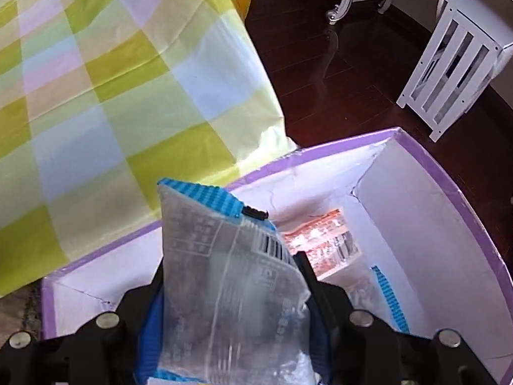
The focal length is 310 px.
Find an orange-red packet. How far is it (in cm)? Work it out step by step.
Pixel: (319, 239)
Edges: (310, 220), (336, 272)
Apparent size = sqrt((336 - 310)**2 + (272 - 220)**2) = 58 px
Real size ~ 5.0 cm
Distance = focal length * real size / apparent size = 310 * 5.0 / 58 = 26.7 cm
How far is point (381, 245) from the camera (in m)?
0.300
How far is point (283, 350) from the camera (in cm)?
8.3
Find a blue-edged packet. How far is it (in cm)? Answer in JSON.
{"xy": [387, 297], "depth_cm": 24.0}
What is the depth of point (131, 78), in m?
0.209
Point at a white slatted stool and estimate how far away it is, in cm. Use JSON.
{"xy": [456, 57], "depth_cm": 75.3}
